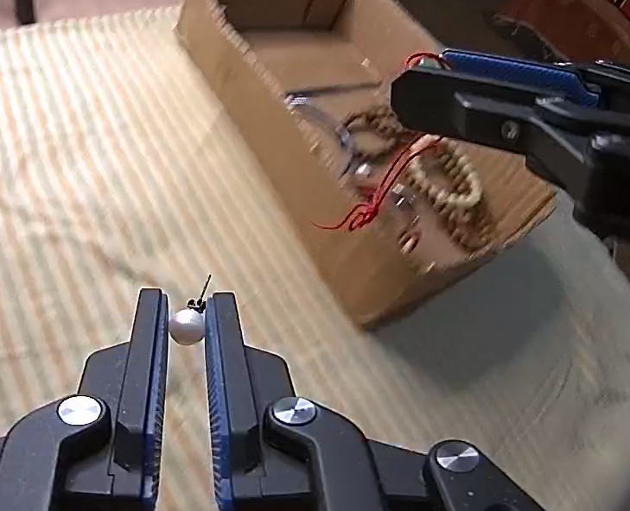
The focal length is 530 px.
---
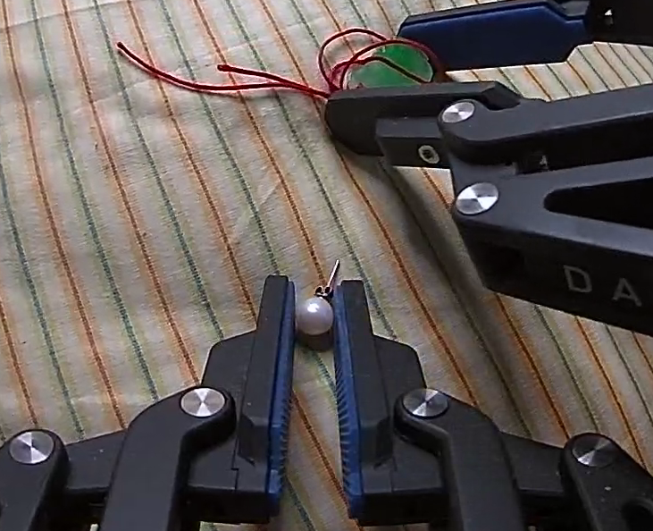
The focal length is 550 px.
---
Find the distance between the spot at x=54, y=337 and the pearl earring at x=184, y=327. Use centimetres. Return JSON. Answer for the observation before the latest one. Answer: {"value_cm": 13}
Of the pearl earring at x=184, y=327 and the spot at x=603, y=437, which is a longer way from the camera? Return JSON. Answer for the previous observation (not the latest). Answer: {"value": "spot at x=603, y=437"}
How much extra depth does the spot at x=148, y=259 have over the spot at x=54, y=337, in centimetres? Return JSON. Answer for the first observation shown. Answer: {"value_cm": 4}
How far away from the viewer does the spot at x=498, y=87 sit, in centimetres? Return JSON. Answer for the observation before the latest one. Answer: {"value_cm": 13}
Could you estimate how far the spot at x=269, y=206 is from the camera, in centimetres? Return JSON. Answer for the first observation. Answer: {"value_cm": 31}
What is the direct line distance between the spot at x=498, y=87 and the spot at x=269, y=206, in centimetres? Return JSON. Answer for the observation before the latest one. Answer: {"value_cm": 19}
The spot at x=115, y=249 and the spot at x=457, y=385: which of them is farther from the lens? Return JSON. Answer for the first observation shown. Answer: {"value": "spot at x=457, y=385"}
